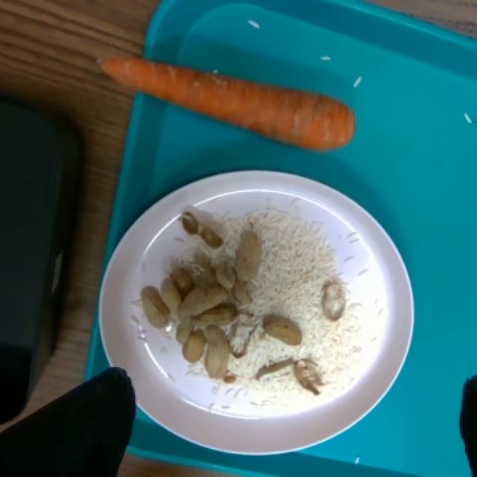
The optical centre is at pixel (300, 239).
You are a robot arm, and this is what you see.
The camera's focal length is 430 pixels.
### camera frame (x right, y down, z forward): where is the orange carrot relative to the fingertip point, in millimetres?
(3, -95, 123)

